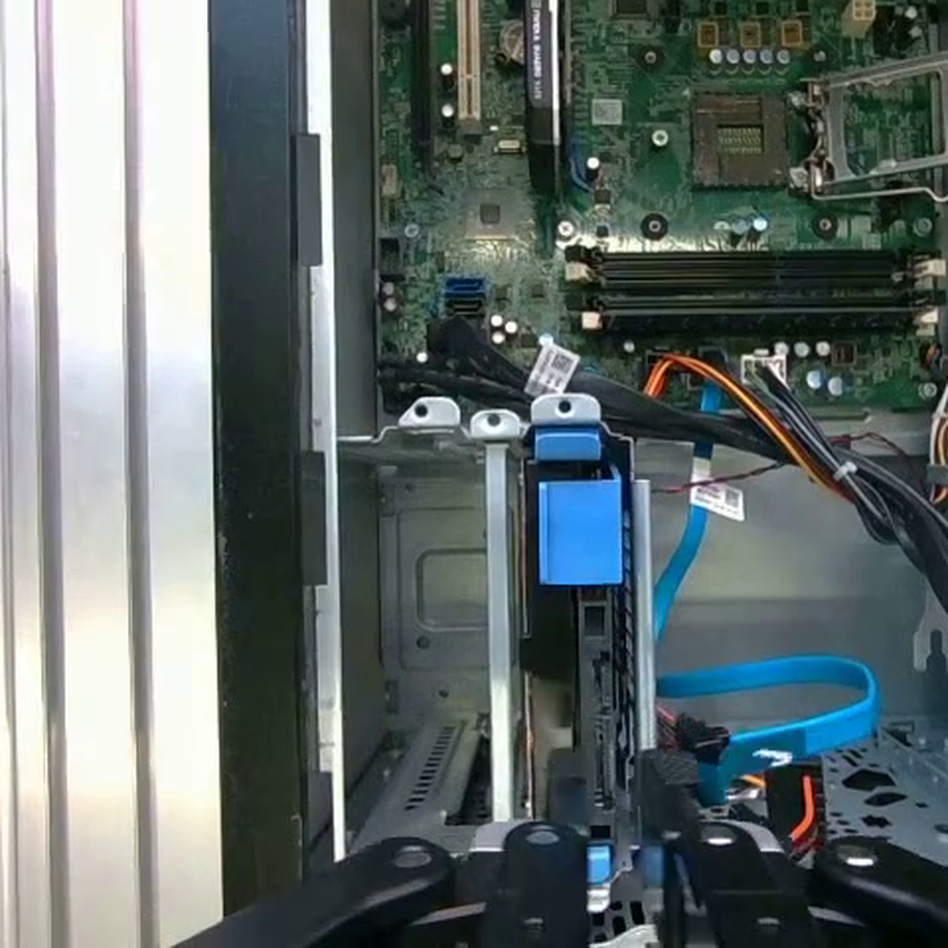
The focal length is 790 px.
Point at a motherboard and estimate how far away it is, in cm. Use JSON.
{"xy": [599, 178], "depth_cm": 34.0}
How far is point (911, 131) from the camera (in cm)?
34.1
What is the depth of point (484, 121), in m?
0.339
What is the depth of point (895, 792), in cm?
29.3
